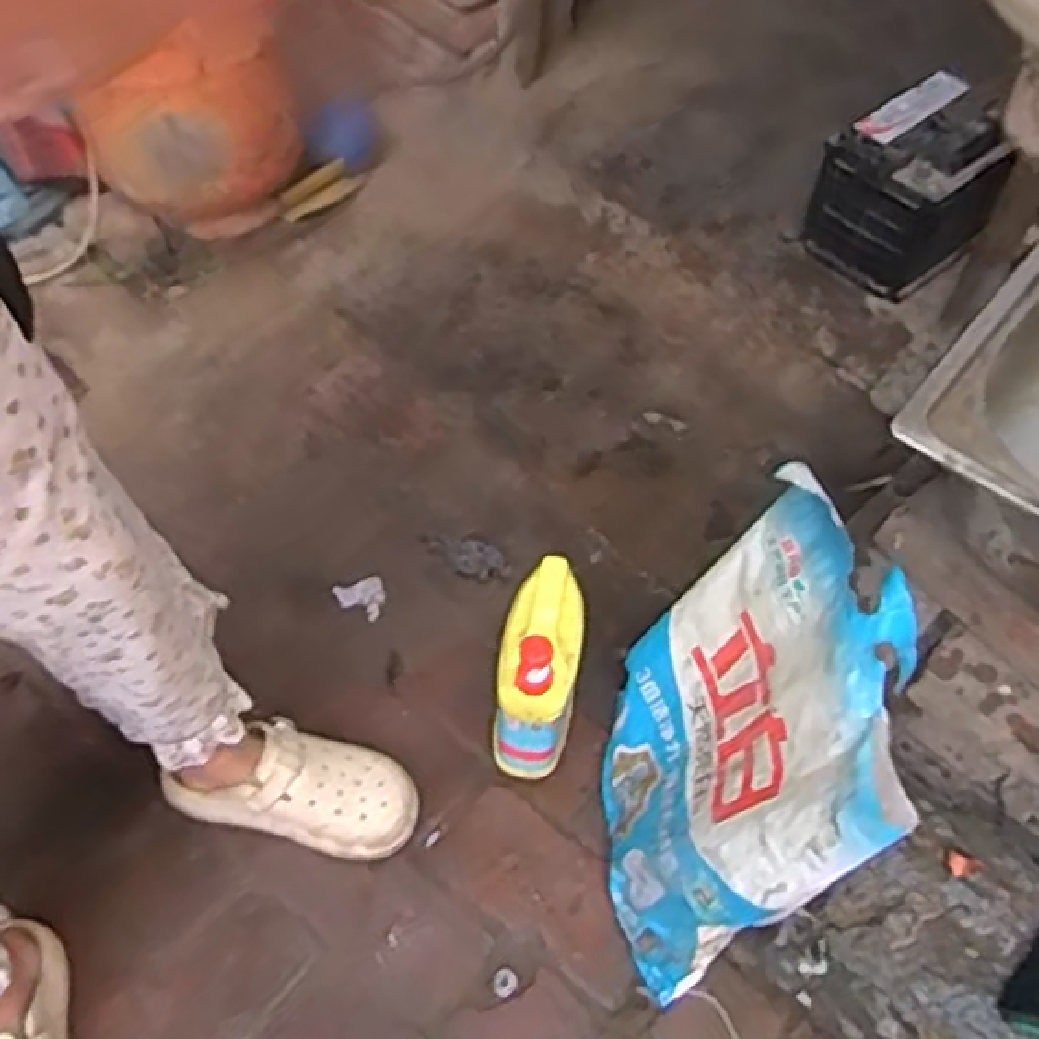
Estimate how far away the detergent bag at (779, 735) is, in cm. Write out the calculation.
Edge pixels: (803, 464), (656, 1005)
Actual size ~ 49.5 cm
Size in the image = sqrt((803 - 656)**2 + (1005 - 464)**2) = 561 px
Focal length ~ 1070 px
Depth = focal length * actual size / size in the image = 1070 * 49.5 / 561 = 94.4 cm
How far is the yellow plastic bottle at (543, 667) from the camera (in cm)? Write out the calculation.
Edge pixels: (558, 555), (517, 779)
Actual size ~ 22.1 cm
Size in the image = sqrt((558 - 517)**2 + (779 - 555)**2) = 228 px
Depth = focal length * actual size / size in the image = 1070 * 22.1 / 228 = 103.7 cm
